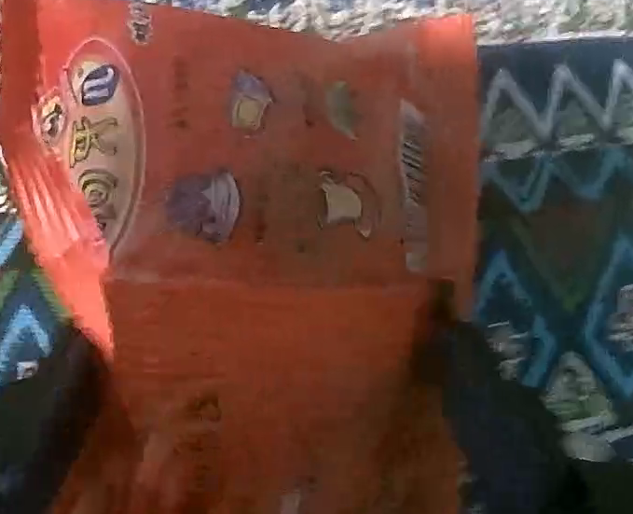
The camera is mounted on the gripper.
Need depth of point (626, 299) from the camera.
128 mm
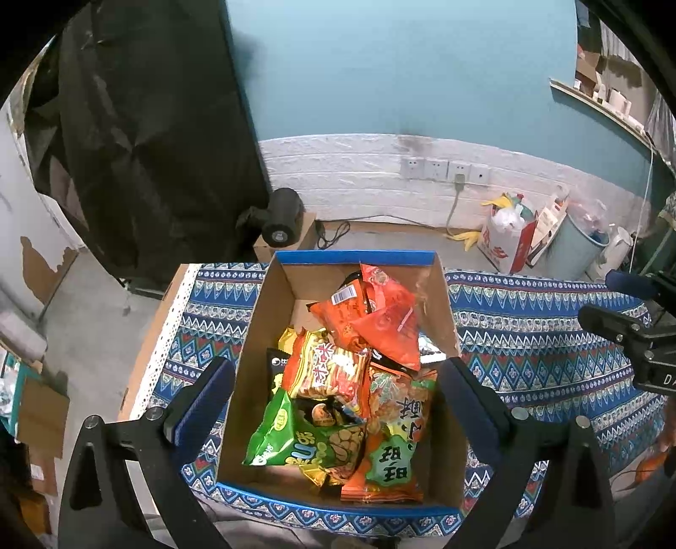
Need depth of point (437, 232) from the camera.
998 mm
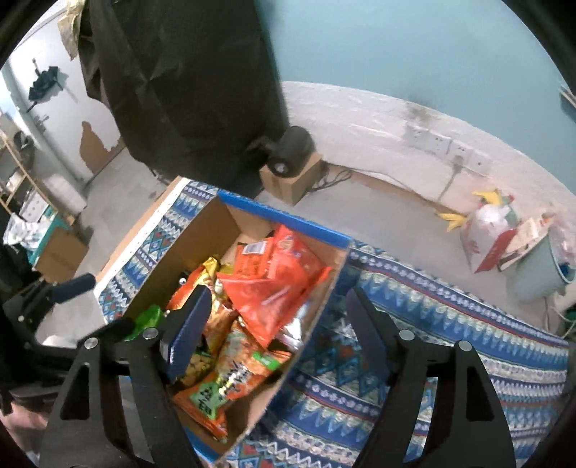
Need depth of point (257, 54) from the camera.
576 mm
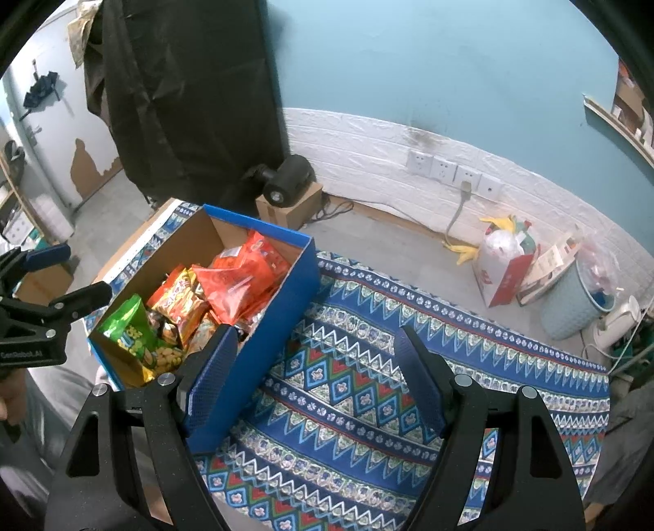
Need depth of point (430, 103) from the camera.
570 mm
